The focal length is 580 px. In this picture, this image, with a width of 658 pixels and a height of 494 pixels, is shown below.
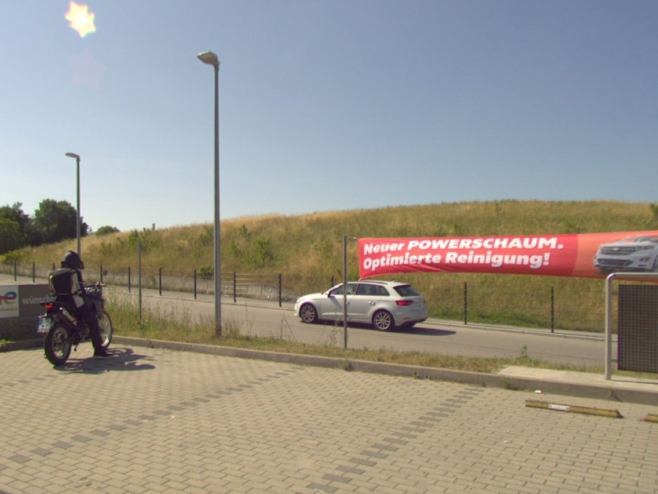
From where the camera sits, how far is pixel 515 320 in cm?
2300

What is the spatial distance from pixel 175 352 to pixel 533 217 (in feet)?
117

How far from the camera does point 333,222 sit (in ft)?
143

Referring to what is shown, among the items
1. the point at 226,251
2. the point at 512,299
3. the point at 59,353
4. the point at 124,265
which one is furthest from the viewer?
the point at 124,265

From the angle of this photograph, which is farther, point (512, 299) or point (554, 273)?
point (512, 299)

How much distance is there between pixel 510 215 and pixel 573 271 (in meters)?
33.3

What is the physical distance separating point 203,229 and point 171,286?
41.2 ft

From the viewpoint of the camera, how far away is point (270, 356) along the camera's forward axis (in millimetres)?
8463

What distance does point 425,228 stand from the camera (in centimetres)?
4048

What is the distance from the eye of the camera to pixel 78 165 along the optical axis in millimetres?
17135

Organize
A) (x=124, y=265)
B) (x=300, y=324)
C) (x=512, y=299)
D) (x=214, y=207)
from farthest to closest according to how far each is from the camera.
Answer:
(x=124, y=265), (x=512, y=299), (x=300, y=324), (x=214, y=207)

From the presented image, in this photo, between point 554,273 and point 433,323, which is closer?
point 554,273

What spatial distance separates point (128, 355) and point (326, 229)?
113 ft

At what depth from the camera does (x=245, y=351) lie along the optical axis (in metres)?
8.71

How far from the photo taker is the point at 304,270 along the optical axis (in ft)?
112

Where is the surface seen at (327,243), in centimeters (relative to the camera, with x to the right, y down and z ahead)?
(-18, -20, 3702)

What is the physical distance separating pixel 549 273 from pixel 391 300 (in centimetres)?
864

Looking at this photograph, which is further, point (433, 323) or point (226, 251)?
point (226, 251)

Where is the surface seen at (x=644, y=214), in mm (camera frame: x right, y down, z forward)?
(19213, -1895, 38886)

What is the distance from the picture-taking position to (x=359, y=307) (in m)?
17.4

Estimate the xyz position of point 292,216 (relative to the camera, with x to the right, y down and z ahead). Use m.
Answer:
(-3.28, -2.61, 50.93)

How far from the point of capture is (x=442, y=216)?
4205 centimetres

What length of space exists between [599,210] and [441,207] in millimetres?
13637
